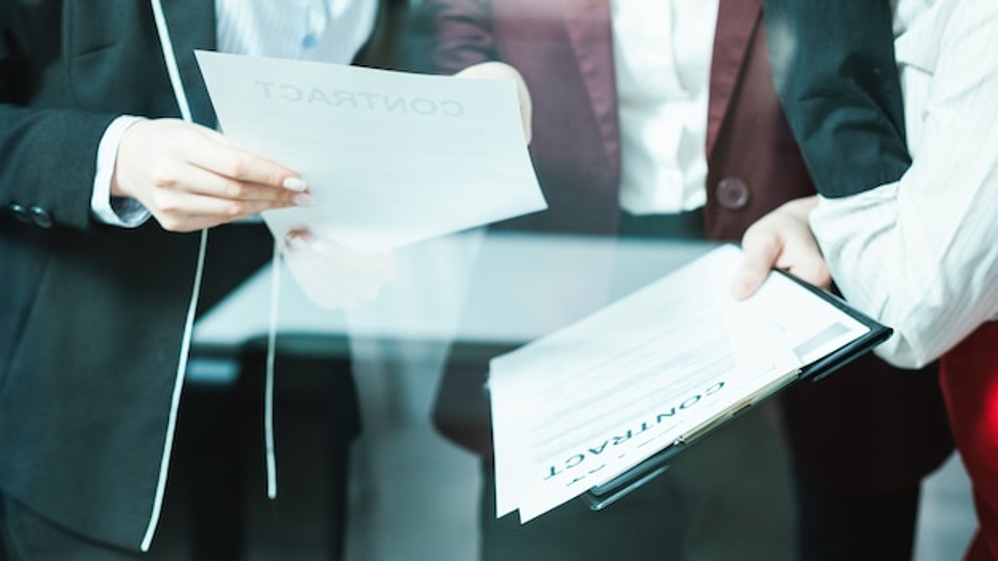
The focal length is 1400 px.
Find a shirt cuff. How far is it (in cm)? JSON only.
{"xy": [104, 182], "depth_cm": 80.6}
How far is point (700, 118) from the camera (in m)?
0.92
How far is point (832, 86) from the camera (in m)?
0.86
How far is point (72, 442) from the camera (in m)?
0.90
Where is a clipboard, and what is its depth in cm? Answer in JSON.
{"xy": [721, 419], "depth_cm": 76.0}
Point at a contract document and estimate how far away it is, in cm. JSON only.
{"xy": [654, 376], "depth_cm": 82.6}
